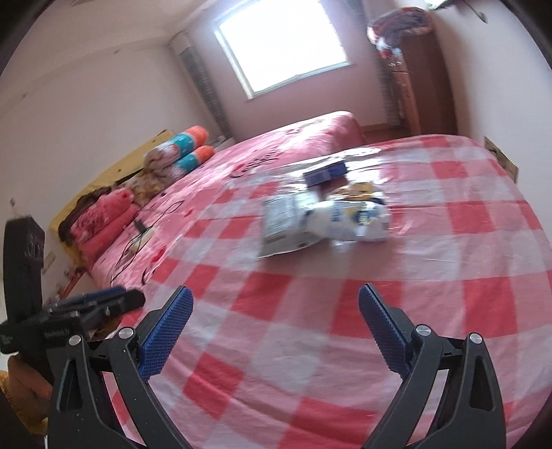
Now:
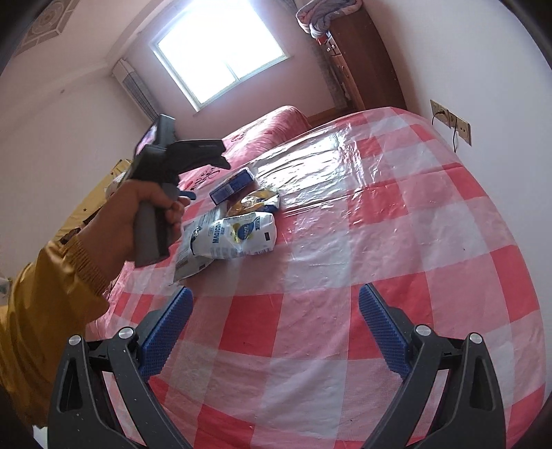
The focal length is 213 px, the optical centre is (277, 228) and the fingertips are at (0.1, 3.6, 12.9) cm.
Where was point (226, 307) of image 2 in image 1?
[336, 289]
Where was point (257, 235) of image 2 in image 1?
[377, 223]
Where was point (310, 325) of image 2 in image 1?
[432, 311]
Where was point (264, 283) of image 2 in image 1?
[381, 270]
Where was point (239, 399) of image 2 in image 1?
[357, 387]
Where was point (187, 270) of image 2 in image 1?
[278, 246]
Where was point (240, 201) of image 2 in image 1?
[341, 189]
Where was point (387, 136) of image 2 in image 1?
[470, 164]
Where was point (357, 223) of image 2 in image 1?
[460, 231]
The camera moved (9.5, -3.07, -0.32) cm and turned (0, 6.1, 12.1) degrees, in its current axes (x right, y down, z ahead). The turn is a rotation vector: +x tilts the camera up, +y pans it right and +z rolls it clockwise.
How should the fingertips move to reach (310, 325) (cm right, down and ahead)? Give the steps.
Same point in image 1: (432, 311)
Lens distortion: too large to triangulate
Depth ~ 14.1 cm
Right of the camera ~ 2.4 cm
Down from the camera ~ 7.0 cm
From the fingertips = (right, down, depth) - fingertips = (2.4, 7.0, 14.1) - (0.1, 3.6, 12.9) = (2.3, 3.4, 1.2) cm
Between the fingers? no
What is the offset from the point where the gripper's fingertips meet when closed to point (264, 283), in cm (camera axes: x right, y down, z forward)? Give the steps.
Same point in image 1: (381, 270)
Lens distortion: too large to triangulate
Depth ~ 19.1 cm
Right of the camera = (x - centre x) * depth / focal length = (264 - 277) * 19.1 / 213 = -1.2 cm
Down from the camera = (y - centre y) * depth / focal length = (283 - 228) * 19.1 / 213 = 4.9 cm
From the fingertips = (right, down, depth) - fingertips = (-1.2, 4.9, 19.1) - (0.1, 3.6, 12.9) = (-1.3, 1.3, 6.2) cm
Between the fingers? no
